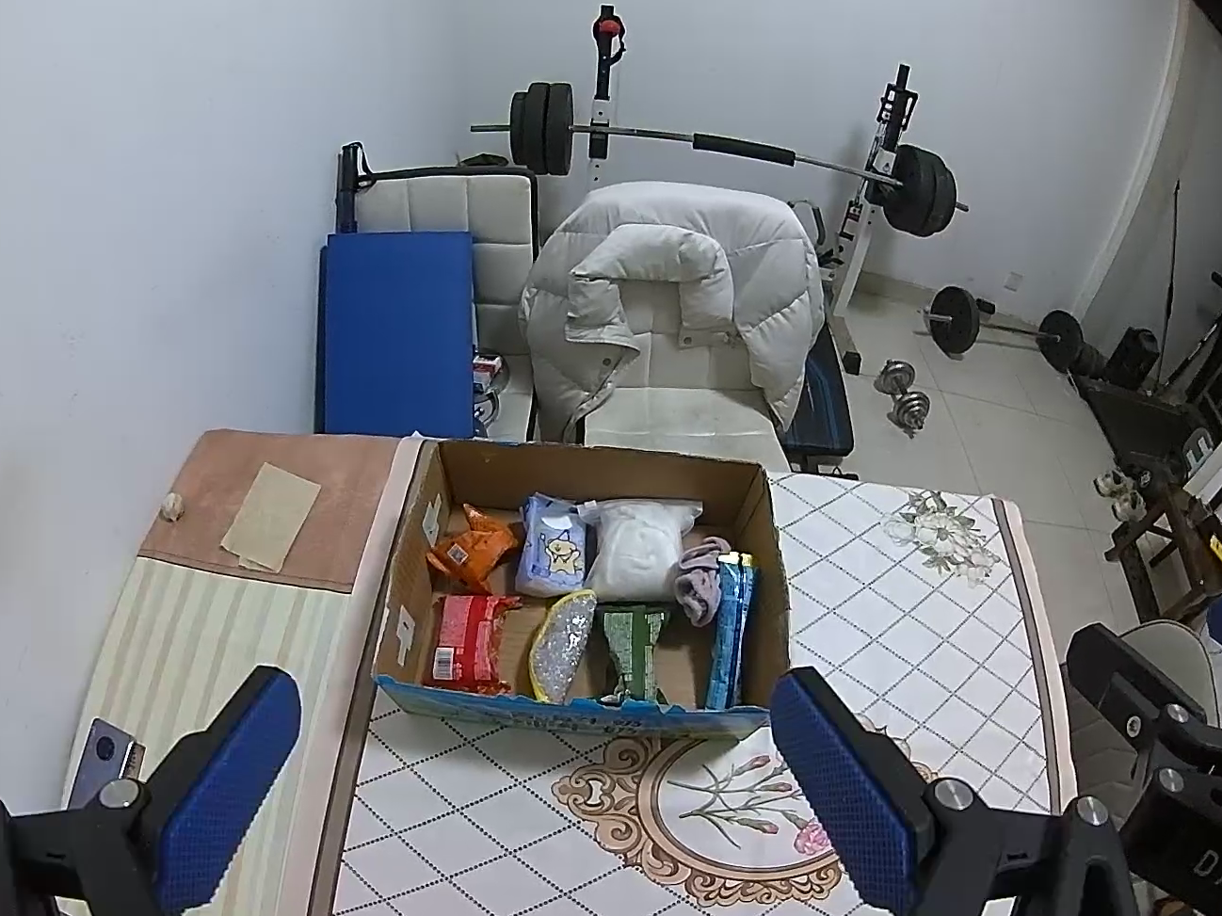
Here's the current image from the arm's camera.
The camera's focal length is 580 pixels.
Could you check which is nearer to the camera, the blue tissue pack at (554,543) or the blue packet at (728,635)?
blue packet
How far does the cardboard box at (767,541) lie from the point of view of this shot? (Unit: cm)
50.7
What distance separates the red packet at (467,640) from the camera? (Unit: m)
0.512
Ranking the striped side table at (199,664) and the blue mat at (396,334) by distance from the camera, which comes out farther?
blue mat
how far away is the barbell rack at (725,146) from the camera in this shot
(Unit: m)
1.473
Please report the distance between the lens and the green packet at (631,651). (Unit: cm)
49.0
